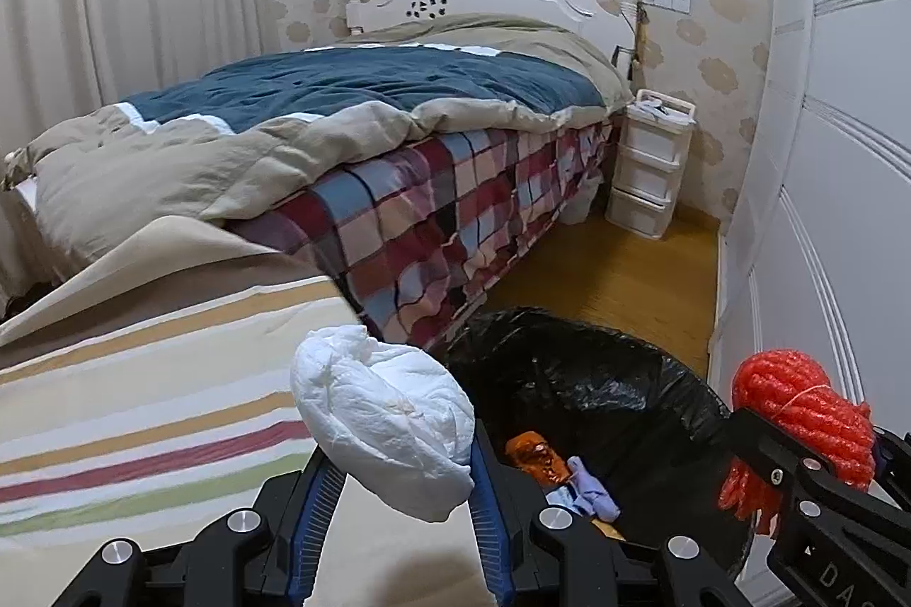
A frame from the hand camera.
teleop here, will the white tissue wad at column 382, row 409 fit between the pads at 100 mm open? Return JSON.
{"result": true}
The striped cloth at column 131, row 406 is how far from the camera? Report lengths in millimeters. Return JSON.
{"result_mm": 217}
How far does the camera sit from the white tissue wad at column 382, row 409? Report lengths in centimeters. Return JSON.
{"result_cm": 9.3}
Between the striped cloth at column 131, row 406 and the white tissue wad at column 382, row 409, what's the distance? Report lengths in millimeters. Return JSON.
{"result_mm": 199}
